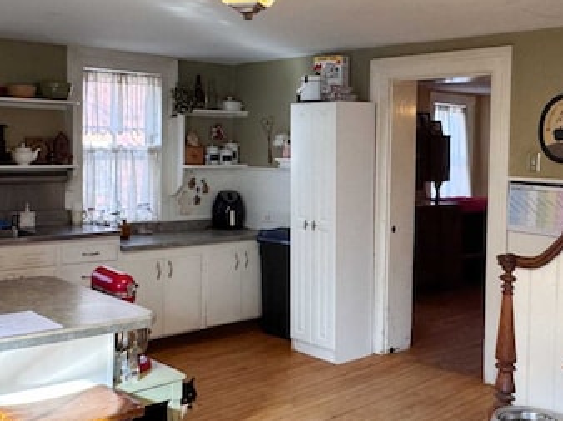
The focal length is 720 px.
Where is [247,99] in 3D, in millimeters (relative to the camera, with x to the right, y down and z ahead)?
(-302, -982, 6326)

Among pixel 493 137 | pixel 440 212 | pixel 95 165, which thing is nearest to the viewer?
pixel 493 137

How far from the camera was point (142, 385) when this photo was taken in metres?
3.02

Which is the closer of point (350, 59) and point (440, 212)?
point (350, 59)

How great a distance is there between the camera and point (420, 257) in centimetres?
769

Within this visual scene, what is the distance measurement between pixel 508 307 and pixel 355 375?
175 centimetres

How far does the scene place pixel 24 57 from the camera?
16.9 ft

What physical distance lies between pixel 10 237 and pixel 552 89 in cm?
356

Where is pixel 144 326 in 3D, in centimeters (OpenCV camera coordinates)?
(-52, 44, 277)

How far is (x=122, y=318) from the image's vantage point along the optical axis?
2.68m

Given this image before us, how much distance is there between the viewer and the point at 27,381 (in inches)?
104

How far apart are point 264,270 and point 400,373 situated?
141cm

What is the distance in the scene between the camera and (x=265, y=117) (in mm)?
6165

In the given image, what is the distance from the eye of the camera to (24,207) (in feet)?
17.1

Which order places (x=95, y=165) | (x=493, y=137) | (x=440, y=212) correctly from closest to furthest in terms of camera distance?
(x=493, y=137) < (x=95, y=165) < (x=440, y=212)

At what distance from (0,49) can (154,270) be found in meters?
1.91

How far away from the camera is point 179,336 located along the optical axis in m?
5.64

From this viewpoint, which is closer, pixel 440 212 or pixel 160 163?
pixel 160 163

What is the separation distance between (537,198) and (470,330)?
2037 mm

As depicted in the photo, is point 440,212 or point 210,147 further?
point 440,212

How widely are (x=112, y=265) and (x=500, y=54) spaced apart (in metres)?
2.96

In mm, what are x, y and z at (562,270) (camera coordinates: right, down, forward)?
(1289, 273, 3375)

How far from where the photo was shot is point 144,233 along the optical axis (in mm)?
5831
